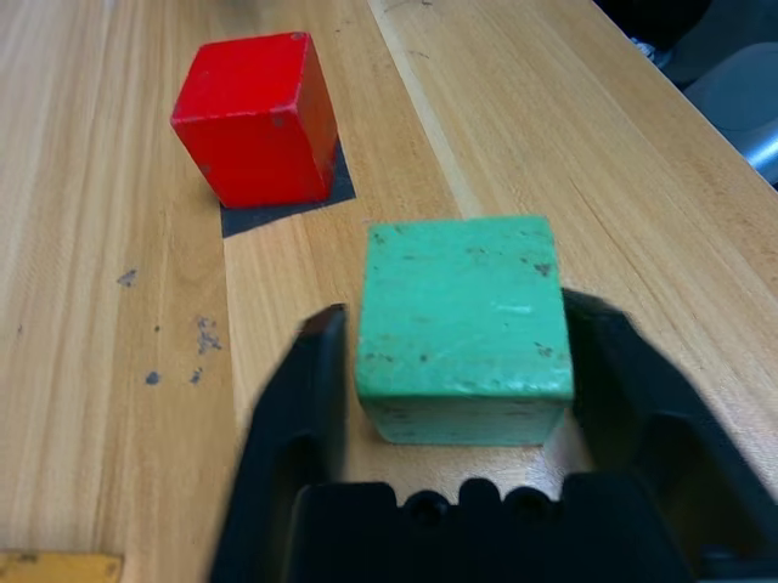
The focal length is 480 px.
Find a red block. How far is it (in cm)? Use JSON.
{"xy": [252, 118], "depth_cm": 13.9}
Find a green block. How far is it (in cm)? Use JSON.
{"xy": [463, 351], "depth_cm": 9.2}
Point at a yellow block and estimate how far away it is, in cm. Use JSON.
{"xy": [52, 564], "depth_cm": 12.0}
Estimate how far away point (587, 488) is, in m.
0.062
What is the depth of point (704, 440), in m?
0.073
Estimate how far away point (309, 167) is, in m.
0.157
